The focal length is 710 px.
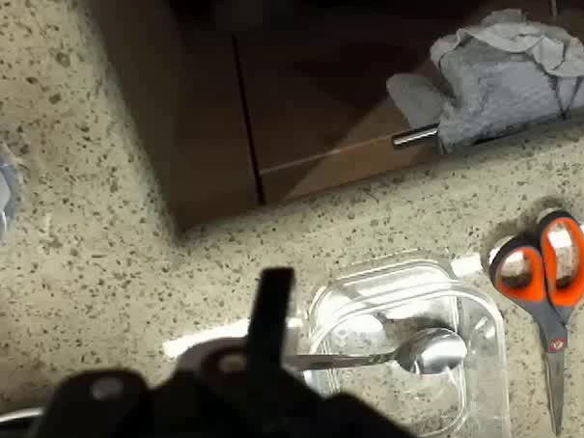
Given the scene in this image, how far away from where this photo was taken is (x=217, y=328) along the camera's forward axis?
0.475m

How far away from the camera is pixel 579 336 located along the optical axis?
0.517 m

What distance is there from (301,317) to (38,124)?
20.0 centimetres

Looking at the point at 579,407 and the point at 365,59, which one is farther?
the point at 365,59

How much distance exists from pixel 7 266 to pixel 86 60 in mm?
136

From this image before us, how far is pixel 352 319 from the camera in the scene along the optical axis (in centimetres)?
47.5

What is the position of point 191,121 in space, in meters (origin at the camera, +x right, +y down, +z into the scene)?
(-0.092, -0.091, 0.672)

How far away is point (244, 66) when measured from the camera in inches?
34.78

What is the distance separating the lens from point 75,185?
420 mm

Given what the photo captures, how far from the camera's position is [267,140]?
59.0 centimetres

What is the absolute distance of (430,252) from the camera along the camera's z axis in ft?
1.542

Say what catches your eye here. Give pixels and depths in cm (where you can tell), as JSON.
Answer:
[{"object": "clear tub", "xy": [484, 389]}, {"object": "spoon", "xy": [435, 352], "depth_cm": 47.9}, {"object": "bench", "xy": [104, 292], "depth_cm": 45.3}]

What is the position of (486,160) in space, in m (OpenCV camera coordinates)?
(0.127, -0.038, 0.452)

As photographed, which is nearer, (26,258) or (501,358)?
(26,258)

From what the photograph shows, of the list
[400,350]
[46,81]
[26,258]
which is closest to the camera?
[46,81]

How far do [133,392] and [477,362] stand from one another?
1.413ft

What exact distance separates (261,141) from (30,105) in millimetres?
228

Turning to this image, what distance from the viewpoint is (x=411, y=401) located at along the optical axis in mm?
516
